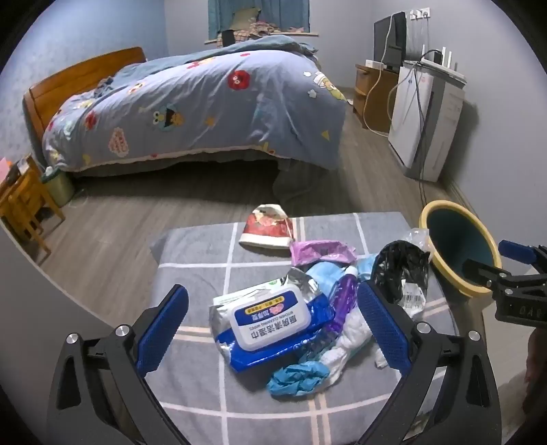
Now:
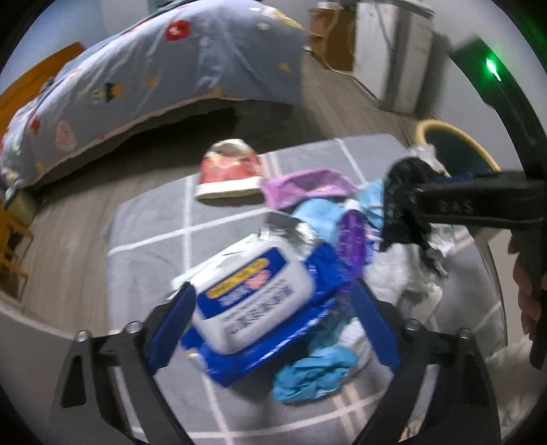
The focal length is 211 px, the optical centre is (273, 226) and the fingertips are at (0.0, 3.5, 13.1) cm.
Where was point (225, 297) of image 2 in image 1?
[254, 315]
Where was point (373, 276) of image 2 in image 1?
[349, 321]
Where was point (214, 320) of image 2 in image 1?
[245, 327]
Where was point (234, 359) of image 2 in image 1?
[249, 355]
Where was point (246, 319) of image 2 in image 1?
[264, 330]
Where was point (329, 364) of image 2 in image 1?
[310, 370]
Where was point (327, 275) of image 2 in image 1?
[320, 315]
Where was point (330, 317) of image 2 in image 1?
[317, 343]
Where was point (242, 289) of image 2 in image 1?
[266, 312]
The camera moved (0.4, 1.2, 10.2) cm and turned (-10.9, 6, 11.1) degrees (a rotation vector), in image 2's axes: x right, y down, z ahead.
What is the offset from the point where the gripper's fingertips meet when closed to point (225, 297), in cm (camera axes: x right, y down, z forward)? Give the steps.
In image 1: (254, 315)
Lens distortion: too large to triangulate
Depth by eye ≈ 14.8 cm
Right of the camera ≈ -3.6 cm
Down from the camera ≈ 5.3 cm
From the fingertips = (right, down, depth) − fingertips = (-3.6, 5.3, 14.8) − (0.0, 3.5, 13.1) = (-3.6, 1.8, 1.7) cm
Is that point where the fingertips would close? no
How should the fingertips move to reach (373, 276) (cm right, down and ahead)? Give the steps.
In image 1: (349, 321)
Lens distortion: too large to triangulate
Depth by eye ≈ 16.7 cm
Right of the camera ≈ 8.8 cm
Down from the camera ≈ 4.4 cm
From the fingertips = (right, down, depth) − fingertips = (8.8, 4.4, 16.7) − (0.0, 3.5, 13.1) = (8.8, 0.9, 3.6) cm
Is that point where the fingertips would close? no
